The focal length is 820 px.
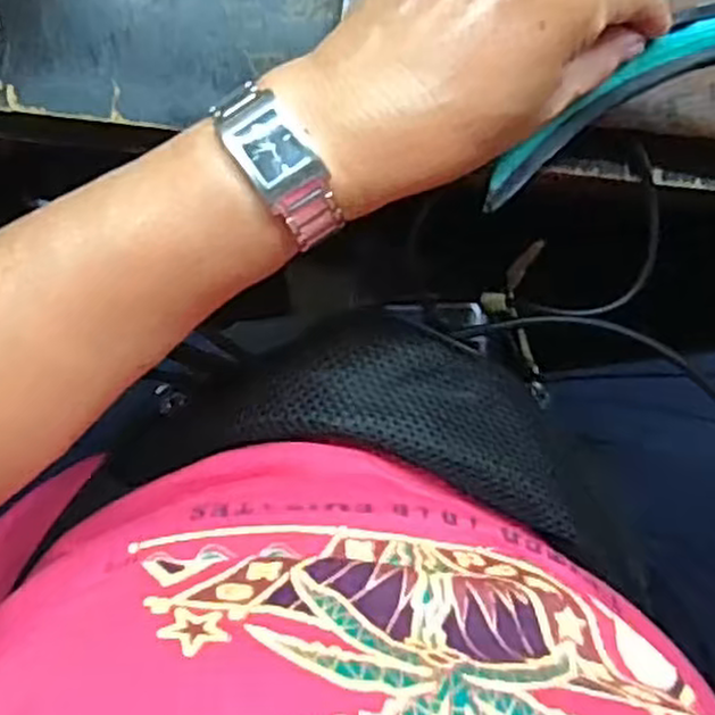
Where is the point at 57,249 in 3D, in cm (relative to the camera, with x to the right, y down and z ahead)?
(-9.3, -3.4, 24.0)

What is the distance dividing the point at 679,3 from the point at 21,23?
0.825ft

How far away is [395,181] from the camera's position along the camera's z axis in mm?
254

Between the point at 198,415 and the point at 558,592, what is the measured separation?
174 millimetres

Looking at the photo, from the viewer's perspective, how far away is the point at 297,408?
34.3 centimetres

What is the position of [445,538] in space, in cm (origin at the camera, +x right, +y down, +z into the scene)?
(2.8, 6.0, 30.8)

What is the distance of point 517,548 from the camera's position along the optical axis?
12.27 inches

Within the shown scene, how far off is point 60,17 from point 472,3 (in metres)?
0.159

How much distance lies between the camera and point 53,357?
24.4 cm

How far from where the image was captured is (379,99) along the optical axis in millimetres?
241

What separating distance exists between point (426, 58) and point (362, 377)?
0.145m

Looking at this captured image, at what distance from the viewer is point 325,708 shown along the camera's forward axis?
0.668 ft

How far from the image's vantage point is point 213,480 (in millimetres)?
339

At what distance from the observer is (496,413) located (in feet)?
1.179

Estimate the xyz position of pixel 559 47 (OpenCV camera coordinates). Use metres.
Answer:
(0.059, -0.093, 0.239)

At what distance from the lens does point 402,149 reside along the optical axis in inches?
9.68
